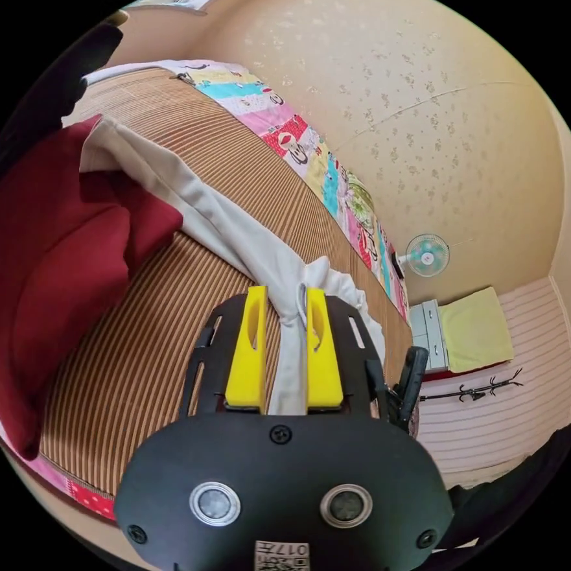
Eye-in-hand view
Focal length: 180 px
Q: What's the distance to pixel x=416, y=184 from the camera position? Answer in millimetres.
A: Pixel x=416, y=184 is at a depth of 1167 millimetres.
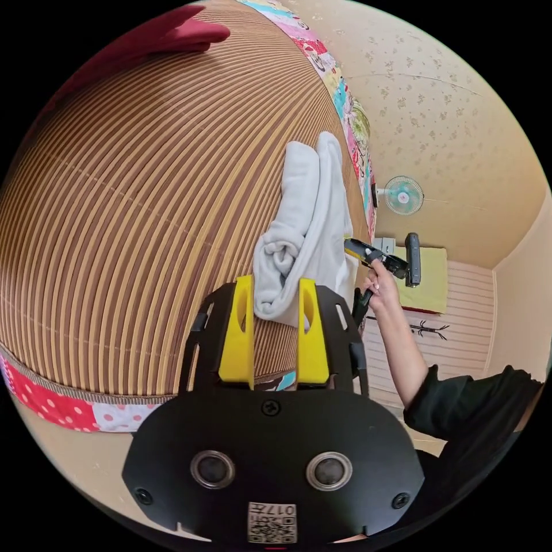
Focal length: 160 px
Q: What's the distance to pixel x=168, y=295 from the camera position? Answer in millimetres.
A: Pixel x=168, y=295 is at a depth of 116 millimetres.
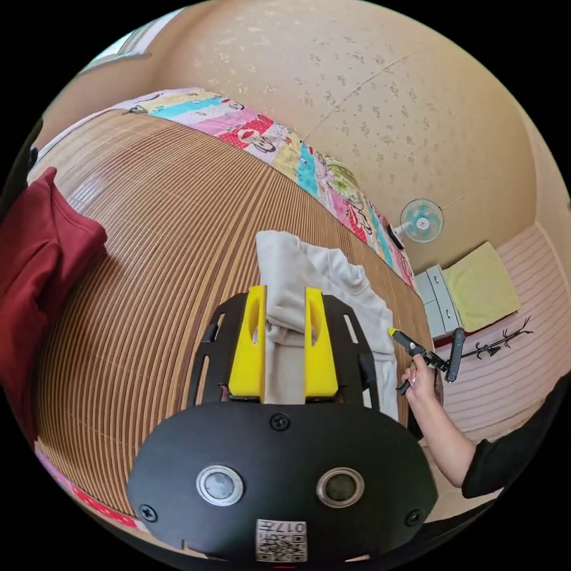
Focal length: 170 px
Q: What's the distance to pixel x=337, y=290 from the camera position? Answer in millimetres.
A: Pixel x=337, y=290 is at a depth of 430 millimetres.
